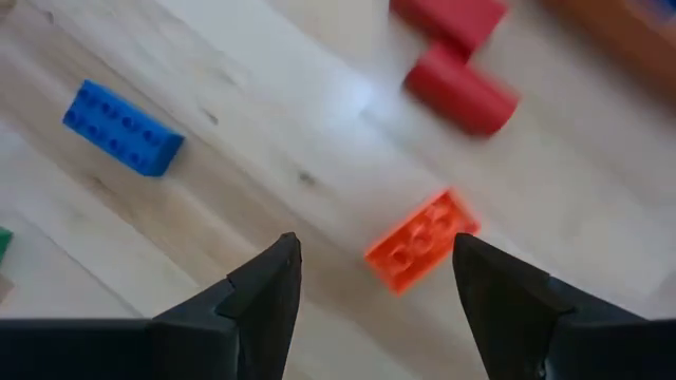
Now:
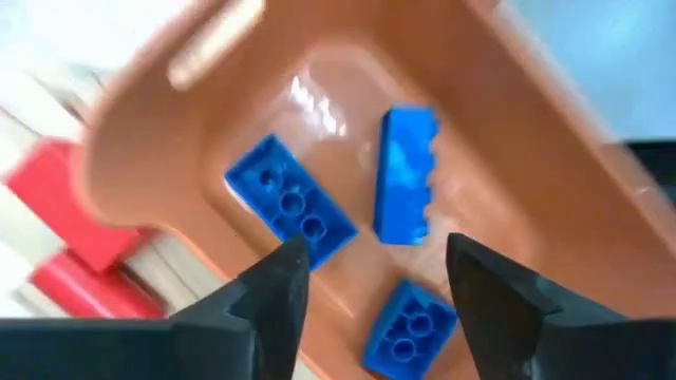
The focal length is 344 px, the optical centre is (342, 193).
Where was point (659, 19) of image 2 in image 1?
out of view
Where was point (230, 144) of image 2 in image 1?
out of view
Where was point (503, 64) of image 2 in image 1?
out of view
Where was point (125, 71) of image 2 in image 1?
out of view
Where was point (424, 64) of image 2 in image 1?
out of view
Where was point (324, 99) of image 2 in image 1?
out of view
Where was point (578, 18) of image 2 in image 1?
out of view
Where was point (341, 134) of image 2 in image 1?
out of view
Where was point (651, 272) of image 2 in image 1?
out of view
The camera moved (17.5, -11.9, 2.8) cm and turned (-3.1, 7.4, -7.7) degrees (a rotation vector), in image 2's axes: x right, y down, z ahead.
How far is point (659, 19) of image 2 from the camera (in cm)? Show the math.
Same point in image 1: out of view, so can't triangulate
Depth ≈ 20.3 cm
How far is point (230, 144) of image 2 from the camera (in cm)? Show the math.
Same point in image 1: out of view, so can't triangulate
Depth ≈ 18.0 cm
